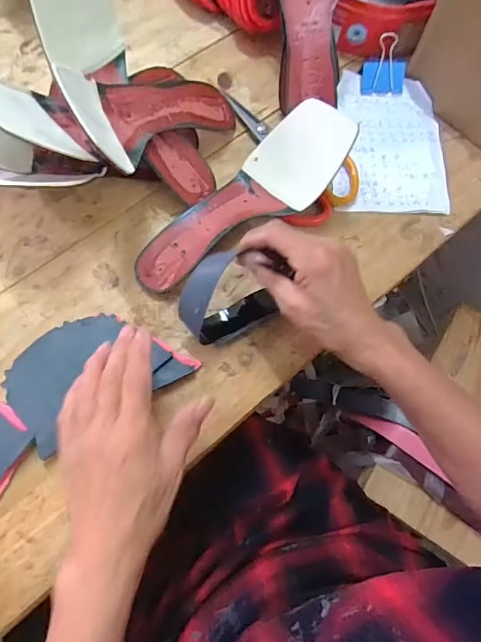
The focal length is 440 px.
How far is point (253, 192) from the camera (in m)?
0.385
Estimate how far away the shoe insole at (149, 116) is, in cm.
43.2
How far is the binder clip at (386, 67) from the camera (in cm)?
51.2
